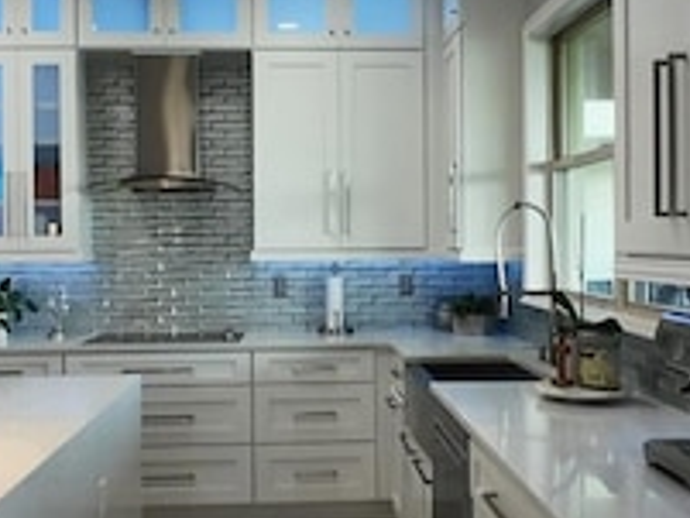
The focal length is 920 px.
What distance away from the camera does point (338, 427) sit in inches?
174

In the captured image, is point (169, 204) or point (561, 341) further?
point (169, 204)

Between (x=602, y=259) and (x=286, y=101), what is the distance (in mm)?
1808

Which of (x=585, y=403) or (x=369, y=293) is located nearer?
(x=585, y=403)

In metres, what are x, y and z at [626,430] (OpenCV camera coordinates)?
(0.68, 0.41, 2.27)

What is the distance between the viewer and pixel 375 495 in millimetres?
4423

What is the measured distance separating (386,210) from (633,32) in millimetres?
2708

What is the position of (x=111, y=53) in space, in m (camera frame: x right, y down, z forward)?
(-1.17, -1.04, 4.58)

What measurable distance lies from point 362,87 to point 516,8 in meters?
0.85

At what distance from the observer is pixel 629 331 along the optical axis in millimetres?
2831

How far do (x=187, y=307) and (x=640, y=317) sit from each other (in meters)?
2.74

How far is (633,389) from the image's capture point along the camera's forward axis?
9.05ft

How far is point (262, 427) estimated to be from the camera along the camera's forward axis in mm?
4395

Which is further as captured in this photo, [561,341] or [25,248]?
[25,248]

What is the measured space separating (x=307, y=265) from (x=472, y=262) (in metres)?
0.93

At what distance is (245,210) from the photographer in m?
4.91

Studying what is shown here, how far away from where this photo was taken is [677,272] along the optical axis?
5.77ft

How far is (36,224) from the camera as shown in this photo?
14.7 feet

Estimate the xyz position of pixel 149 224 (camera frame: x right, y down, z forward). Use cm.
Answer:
(-104, -19, 486)

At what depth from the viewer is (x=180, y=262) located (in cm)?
488

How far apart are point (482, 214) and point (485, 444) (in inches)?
83.6
